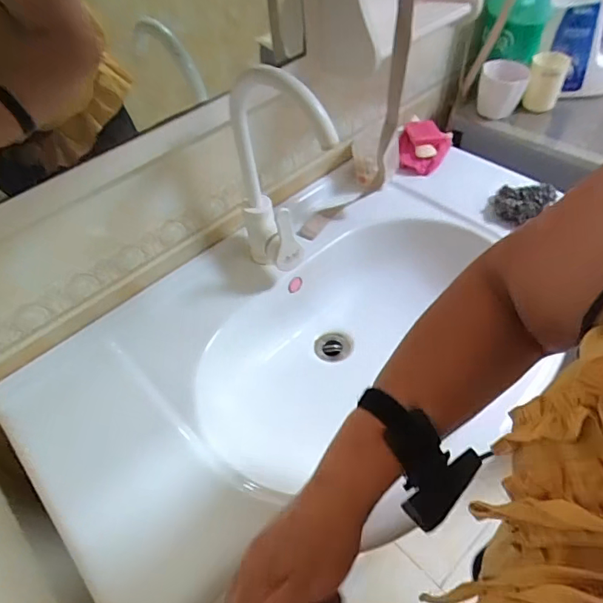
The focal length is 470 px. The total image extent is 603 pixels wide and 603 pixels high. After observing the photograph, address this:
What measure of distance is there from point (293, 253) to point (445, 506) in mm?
432

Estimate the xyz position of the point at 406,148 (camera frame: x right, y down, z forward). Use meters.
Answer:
(0.213, -0.309, 0.958)

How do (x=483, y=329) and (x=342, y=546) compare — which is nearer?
(x=342, y=546)

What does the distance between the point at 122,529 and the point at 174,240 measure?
42.1 centimetres

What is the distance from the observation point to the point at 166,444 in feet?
1.883

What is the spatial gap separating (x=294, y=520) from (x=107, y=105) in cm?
124.0

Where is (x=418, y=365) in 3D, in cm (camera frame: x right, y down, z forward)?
(10.2, 5.6, 41.3)

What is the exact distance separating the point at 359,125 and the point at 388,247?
0.260m

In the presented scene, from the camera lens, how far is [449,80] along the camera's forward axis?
104.7cm

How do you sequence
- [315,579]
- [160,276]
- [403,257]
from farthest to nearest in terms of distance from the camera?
1. [403,257]
2. [160,276]
3. [315,579]

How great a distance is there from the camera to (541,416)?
24.9 cm

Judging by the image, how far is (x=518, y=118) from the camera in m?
0.988

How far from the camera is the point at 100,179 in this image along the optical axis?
1.980 ft

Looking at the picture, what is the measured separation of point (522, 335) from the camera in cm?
39.2

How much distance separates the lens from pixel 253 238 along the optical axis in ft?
2.581

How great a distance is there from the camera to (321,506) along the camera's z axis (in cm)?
34.7

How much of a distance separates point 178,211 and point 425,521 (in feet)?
1.824

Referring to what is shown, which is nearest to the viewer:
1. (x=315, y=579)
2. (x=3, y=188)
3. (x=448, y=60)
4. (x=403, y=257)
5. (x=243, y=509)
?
(x=315, y=579)

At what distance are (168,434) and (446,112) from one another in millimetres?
976

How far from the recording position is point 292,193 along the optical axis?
88.9 centimetres

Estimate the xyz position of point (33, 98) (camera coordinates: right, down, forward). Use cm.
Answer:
(-59.1, -44.8, 104.3)

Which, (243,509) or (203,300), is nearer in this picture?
(243,509)

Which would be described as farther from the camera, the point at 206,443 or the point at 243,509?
the point at 206,443
